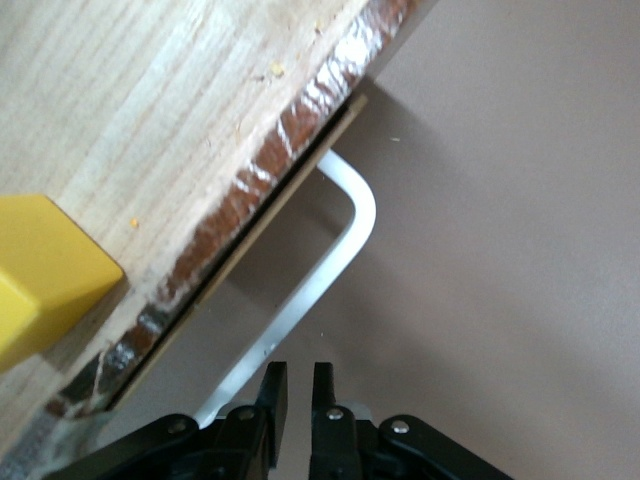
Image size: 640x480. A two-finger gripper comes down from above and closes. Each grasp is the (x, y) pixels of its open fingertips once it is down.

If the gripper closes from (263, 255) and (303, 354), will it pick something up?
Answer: Yes

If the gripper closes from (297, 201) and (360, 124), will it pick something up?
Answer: Yes

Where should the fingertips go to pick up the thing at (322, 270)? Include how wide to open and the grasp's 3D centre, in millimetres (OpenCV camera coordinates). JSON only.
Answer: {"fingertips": [[267, 268], [340, 304]], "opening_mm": 35, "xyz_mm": [-8, 18, 170]}

